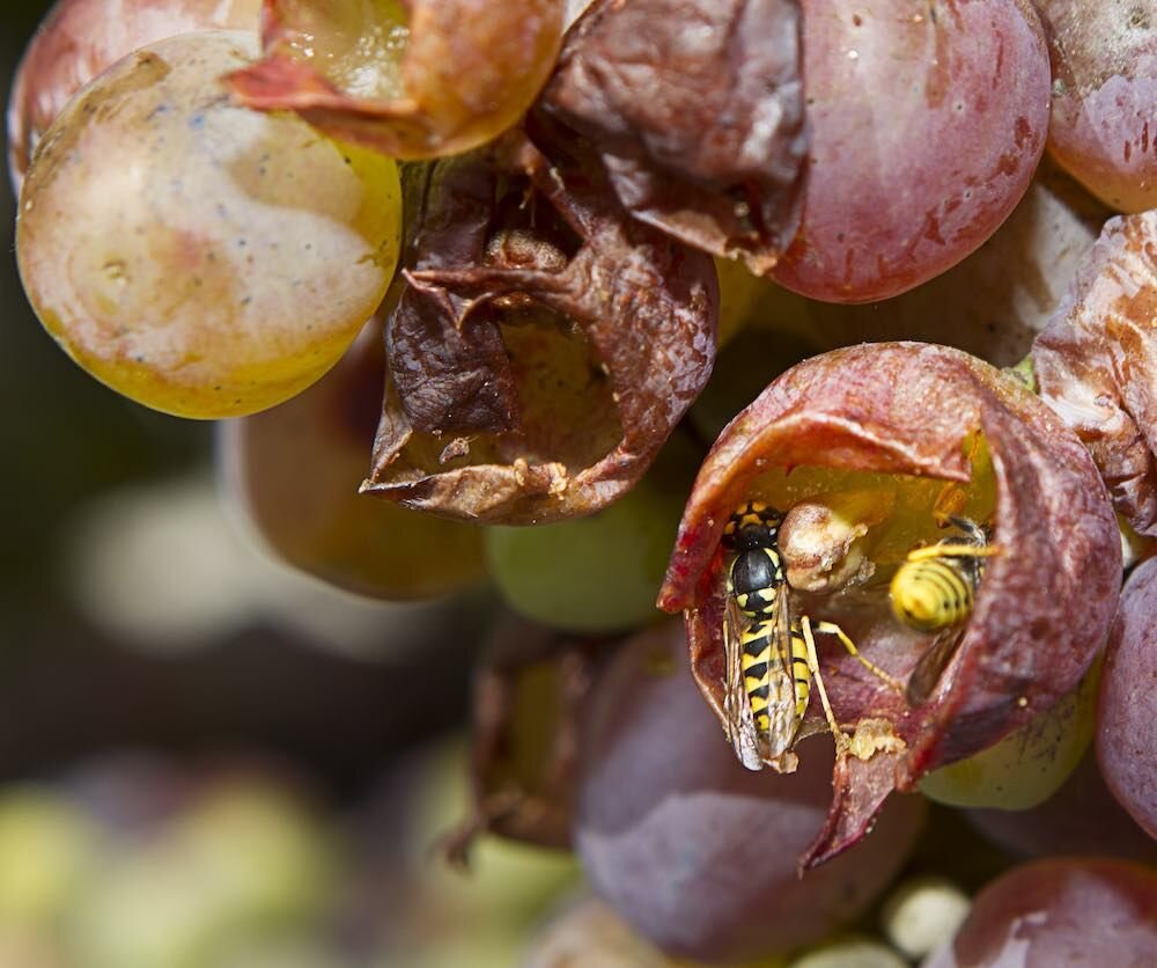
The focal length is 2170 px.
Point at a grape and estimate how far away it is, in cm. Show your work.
Location: (200, 234)
Endpoints: (48, 133), (353, 335)
Span in the image = √((353 − 48)² + (335 − 133)²) = 366 px
Real span ≈ 1.7 cm
Distance = focal length × real span / span in the image = 2170 × 1.7 / 366 = 10.1 cm
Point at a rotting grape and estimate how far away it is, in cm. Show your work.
Location: (913, 449)
Endpoints: (857, 347), (968, 755)
Span in the image = √((968 − 857)² + (755 − 347)²) = 423 px
Real span ≈ 1.9 cm
Distance = focal length × real span / span in the image = 2170 × 1.9 / 423 = 9.7 cm
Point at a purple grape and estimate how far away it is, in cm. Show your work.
Location: (710, 819)
Endpoints: (589, 718), (839, 923)
Span in the image = √((839 − 589)² + (923 − 718)²) = 323 px
Real span ≈ 1.9 cm
Distance = focal length × real span / span in the image = 2170 × 1.9 / 323 = 12.8 cm
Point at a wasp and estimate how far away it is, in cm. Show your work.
Location: (769, 645)
Endpoints: (751, 501), (781, 754)
Span in the image = √((781 − 751)² + (754 − 501)²) = 255 px
Real span ≈ 1.2 cm
Distance = focal length × real span / span in the image = 2170 × 1.2 / 255 = 10.2 cm
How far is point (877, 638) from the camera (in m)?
0.107
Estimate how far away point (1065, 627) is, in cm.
9.5
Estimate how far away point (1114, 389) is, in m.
0.104
